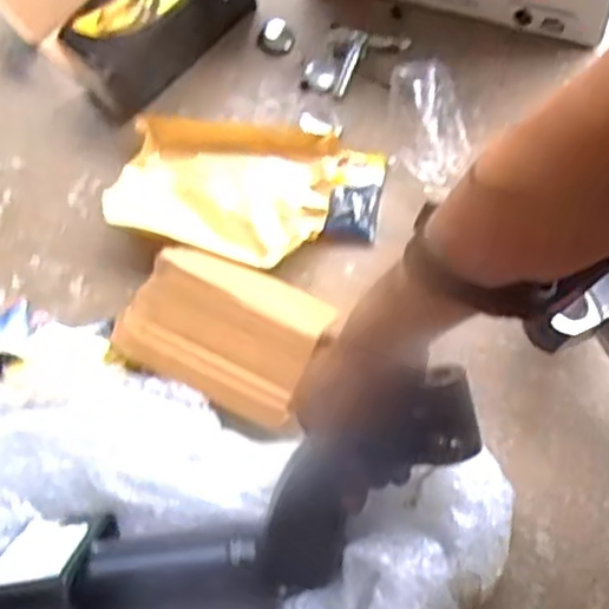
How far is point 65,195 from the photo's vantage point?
76.1 centimetres

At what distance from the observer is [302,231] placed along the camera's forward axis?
0.672 meters

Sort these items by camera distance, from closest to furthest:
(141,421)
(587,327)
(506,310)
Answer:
(506,310), (587,327), (141,421)

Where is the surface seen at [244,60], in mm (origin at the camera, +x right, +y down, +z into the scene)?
(-52, -225, 788)

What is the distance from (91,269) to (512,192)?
462mm

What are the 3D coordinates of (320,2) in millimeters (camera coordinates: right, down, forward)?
(20, -289, 813)

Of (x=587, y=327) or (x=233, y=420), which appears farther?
(x=233, y=420)

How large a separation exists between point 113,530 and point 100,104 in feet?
1.277

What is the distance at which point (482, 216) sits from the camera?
0.374 metres

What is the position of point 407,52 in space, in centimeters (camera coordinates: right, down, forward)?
(10.0, -23.2, 76.1)

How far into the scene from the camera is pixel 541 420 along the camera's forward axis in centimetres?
61.5

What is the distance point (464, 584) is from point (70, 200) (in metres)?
0.495

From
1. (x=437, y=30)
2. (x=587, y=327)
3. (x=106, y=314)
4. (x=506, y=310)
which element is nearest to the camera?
(x=506, y=310)

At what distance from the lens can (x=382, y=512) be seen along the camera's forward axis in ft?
1.811

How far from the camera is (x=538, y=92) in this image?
732mm

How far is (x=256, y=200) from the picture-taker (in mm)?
708

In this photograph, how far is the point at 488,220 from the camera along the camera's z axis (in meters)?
0.372

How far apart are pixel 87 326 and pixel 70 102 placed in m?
0.236

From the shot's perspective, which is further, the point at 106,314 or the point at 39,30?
the point at 39,30

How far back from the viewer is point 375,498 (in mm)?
554

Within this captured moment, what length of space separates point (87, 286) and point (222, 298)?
0.461 ft

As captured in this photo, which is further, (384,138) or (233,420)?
(384,138)

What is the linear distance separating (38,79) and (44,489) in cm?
41.1
